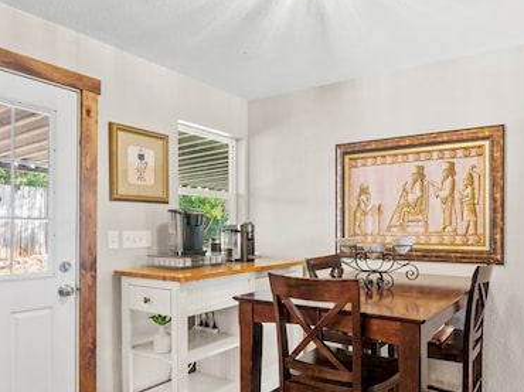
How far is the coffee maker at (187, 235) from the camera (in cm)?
273.4
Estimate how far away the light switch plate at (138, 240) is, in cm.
270.9
